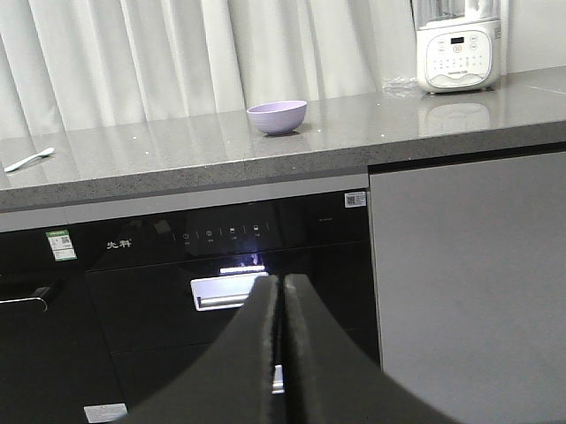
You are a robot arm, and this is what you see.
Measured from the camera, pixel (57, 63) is 137.4 centimetres away.
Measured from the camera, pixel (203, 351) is 98.4 centimetres away.
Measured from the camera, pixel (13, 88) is 141.7 centimetres away.
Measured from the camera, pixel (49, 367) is 100.0 centimetres away.
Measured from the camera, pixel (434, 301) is 92.1 centimetres away.
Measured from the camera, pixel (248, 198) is 84.9 centimetres away.
